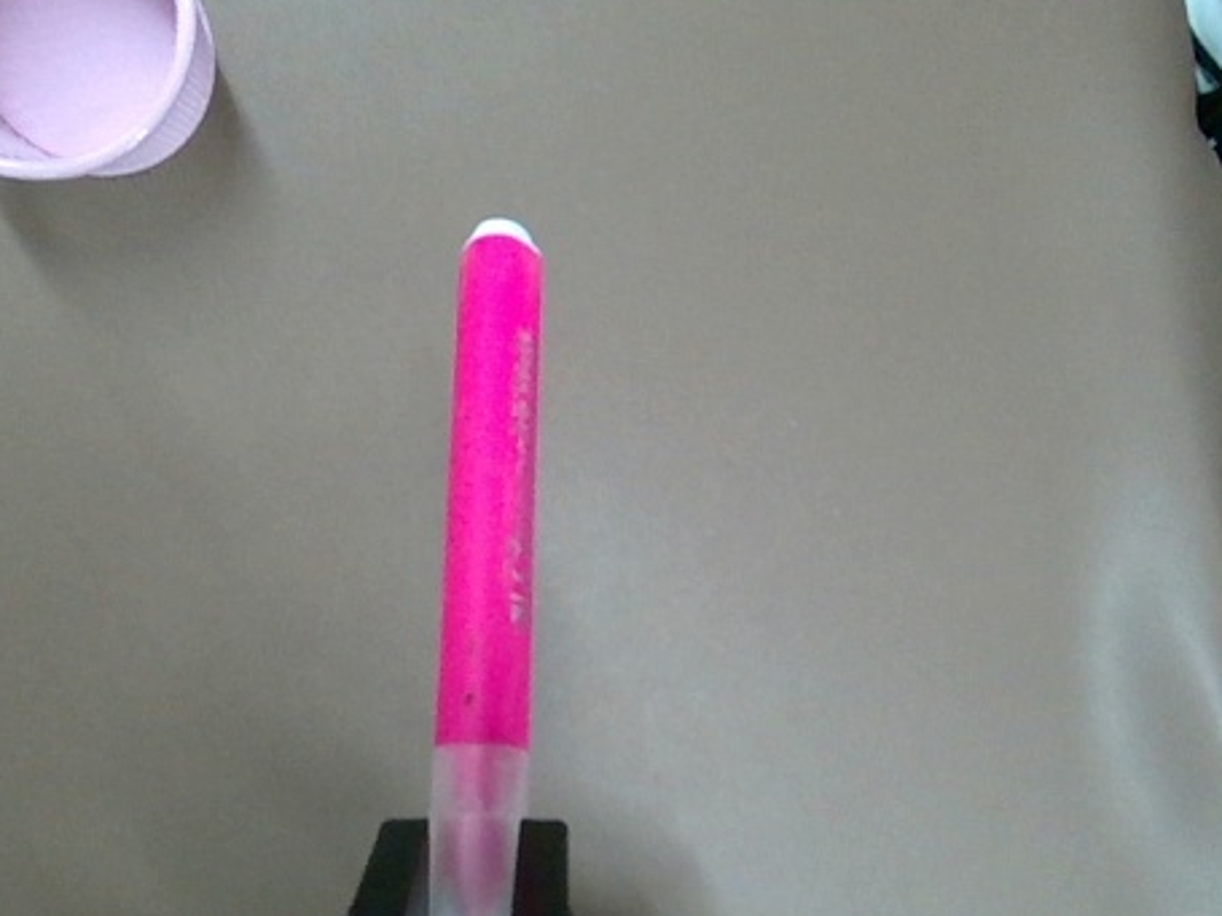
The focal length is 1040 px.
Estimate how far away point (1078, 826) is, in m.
0.550
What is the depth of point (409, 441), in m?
0.422
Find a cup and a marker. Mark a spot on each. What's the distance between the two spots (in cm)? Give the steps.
Cup: at (20, 17), depth ≈ 34.5 cm
Marker: at (495, 374), depth ≈ 16.3 cm
Gap in the image plane ≈ 22.2 cm
Depth gap = 34.5 - 16.3 = 18.2 cm
Total distance = √(gap in the image plane² + depth gap²) = √(22.2² + 18.2²) = 28.7 cm
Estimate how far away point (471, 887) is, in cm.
15.1
